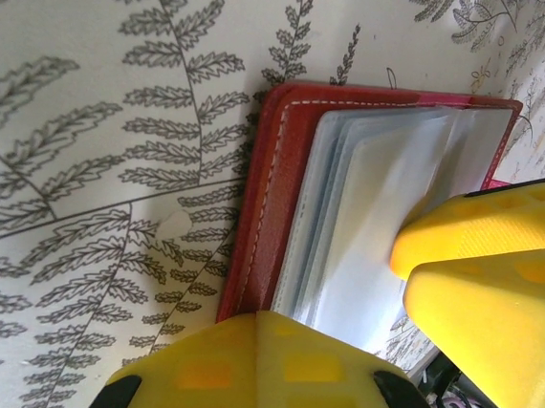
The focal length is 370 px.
In this image, how far are the gripper's fingertips from the red card holder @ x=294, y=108 (mm)? -> 56
